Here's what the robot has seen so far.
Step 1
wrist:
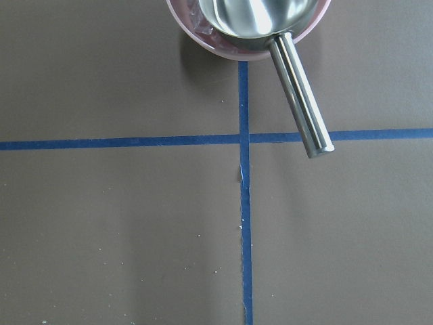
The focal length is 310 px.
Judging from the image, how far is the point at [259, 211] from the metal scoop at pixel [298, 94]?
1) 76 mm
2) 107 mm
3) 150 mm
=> 3
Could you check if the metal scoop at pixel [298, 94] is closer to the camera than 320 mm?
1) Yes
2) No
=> 1
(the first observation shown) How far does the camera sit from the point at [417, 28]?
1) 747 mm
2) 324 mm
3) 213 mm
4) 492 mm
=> 2
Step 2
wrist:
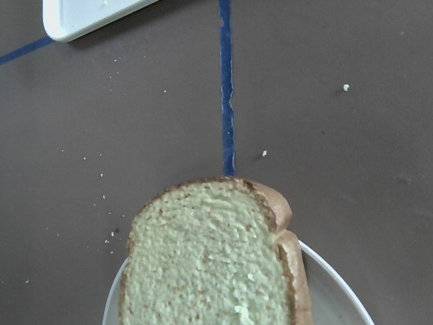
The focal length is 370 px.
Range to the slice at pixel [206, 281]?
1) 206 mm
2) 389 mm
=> 1
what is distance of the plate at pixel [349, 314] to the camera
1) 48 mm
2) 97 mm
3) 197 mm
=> 3
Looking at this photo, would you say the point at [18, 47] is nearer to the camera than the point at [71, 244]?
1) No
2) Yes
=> 1
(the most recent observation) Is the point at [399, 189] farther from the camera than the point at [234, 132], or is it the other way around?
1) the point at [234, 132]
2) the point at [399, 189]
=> 1
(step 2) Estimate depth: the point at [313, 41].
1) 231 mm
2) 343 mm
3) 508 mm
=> 1
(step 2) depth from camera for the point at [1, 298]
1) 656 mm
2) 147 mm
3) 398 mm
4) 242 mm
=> 3
